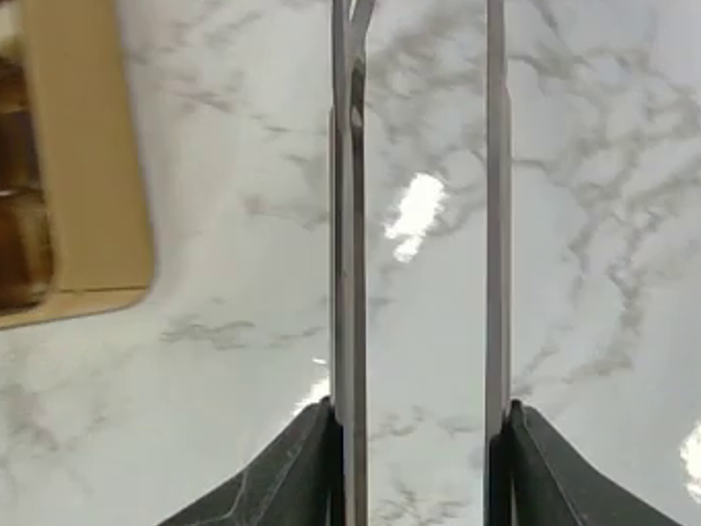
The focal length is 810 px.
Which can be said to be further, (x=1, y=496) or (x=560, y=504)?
(x=1, y=496)

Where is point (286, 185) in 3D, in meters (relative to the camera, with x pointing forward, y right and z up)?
(0.320, -0.024, 0.030)

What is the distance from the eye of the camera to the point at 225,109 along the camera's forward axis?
32.8 cm

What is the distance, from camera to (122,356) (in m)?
0.34

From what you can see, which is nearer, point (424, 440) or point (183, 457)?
point (424, 440)

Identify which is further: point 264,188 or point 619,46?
point 264,188

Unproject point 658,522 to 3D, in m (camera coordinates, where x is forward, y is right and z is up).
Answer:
(0.087, 0.035, -0.030)

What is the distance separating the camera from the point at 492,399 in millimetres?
280

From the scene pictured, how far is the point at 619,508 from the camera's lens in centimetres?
9.1

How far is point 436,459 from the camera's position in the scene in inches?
11.85

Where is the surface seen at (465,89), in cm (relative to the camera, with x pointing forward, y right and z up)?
(29.8, 4.3, 6.4)

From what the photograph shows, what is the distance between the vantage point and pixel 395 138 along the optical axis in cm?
30.6

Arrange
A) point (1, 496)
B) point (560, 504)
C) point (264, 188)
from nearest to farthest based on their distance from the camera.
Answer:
point (560, 504), point (264, 188), point (1, 496)

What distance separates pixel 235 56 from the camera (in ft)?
1.07

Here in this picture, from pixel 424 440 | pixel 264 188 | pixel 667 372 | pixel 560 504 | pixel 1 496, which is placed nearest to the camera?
pixel 560 504

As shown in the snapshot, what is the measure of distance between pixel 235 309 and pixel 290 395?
0.04 metres

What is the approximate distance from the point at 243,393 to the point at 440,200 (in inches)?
4.36

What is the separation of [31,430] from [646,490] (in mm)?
257

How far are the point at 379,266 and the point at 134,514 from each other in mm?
150

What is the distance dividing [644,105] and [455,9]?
7.8 centimetres

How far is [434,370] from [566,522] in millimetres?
215

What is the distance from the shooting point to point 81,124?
30.5 cm

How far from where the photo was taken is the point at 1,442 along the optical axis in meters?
0.36
